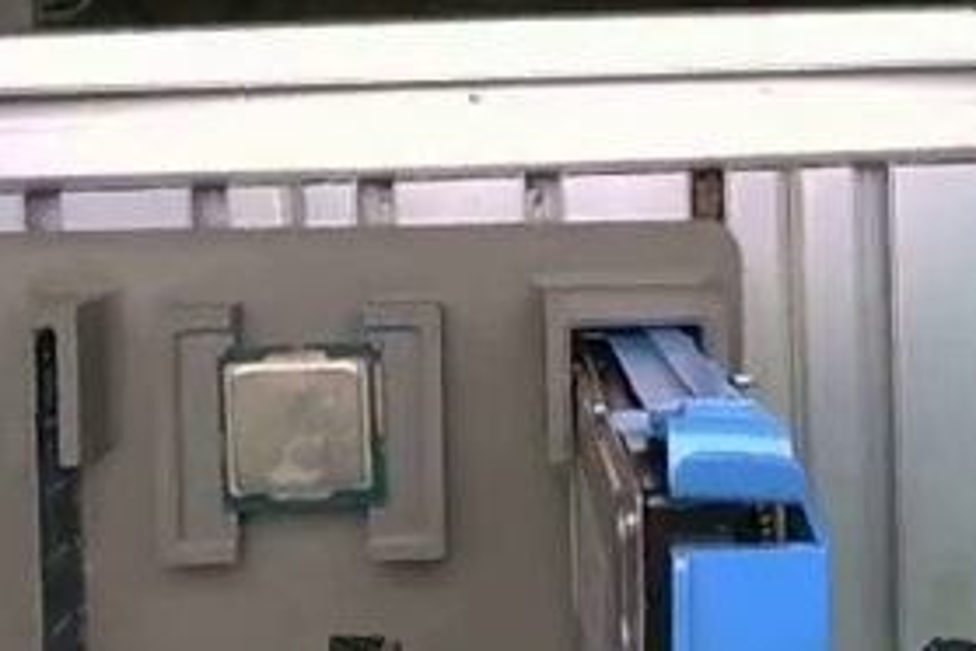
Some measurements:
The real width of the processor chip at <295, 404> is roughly 35 mm.
